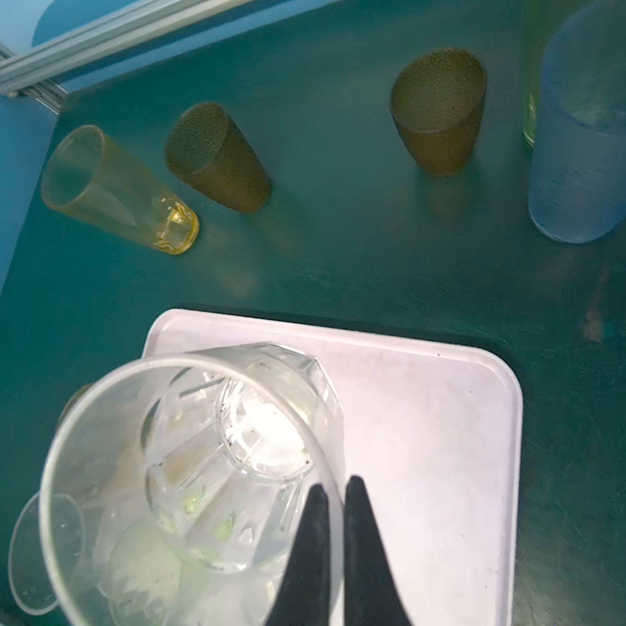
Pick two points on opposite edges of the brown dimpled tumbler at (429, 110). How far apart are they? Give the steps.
True size: about 7.2 cm
Edge pixels: (390, 106), (482, 116)
Size in pixels = sqrt((482 - 390)^2 + (116 - 106)^2) = 93 px
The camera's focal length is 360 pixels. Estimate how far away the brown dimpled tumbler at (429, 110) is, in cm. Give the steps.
Depth = focal length * true size / size in pixels = 360 * 7.2 / 93 = 27.9 cm
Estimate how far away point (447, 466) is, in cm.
27.9
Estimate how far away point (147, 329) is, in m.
0.443
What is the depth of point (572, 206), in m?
0.242
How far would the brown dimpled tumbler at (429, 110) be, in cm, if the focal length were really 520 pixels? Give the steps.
Depth = focal length * true size / size in pixels = 520 * 7.2 / 93 = 40.3 cm
